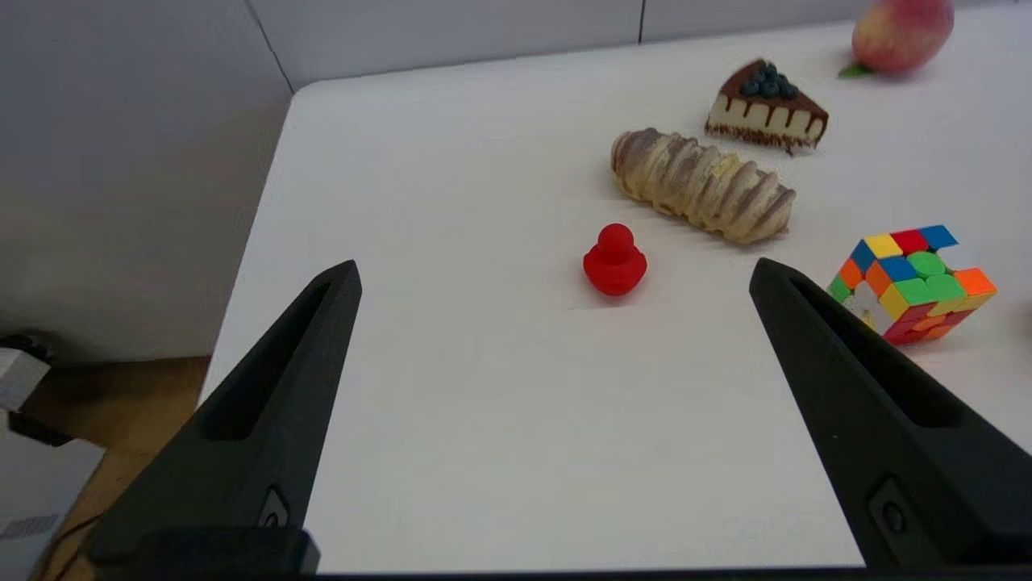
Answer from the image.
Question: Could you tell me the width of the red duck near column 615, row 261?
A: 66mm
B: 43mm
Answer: B

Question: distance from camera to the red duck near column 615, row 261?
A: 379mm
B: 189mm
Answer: A

